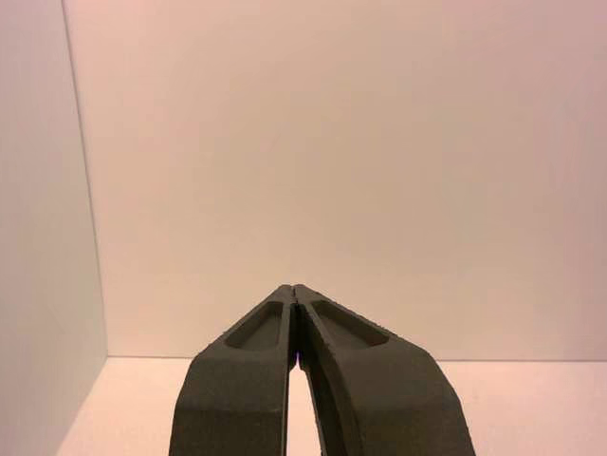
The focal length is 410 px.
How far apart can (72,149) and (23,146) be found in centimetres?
8.6

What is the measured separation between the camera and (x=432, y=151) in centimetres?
50.7

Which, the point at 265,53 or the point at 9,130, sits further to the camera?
the point at 265,53

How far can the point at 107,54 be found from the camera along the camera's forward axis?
1.454 feet

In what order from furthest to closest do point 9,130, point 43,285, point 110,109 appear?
point 110,109, point 43,285, point 9,130

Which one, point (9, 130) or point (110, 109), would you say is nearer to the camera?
point (9, 130)

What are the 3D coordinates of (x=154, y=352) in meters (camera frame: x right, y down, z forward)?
(-0.220, 0.184, 0.584)

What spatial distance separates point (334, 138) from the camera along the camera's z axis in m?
0.494

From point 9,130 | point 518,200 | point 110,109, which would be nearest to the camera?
point 9,130

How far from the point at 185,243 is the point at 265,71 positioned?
0.236 meters

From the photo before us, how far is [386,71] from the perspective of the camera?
47.2 centimetres

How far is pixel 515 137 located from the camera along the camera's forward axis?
50.7 centimetres

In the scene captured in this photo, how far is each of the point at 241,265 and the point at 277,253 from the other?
0.168 feet

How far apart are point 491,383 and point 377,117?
1.292 ft

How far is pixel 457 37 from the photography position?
1.526 feet

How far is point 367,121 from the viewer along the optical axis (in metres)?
0.489

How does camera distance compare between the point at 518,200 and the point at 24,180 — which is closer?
the point at 24,180

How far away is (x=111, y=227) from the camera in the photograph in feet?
1.685

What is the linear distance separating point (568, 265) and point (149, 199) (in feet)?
1.819

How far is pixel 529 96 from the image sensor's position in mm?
492

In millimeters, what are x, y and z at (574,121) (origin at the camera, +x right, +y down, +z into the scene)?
(314, -125, 505)

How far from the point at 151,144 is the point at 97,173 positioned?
0.262 feet

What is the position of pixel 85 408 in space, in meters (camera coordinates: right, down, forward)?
(-0.275, 0.229, 0.491)
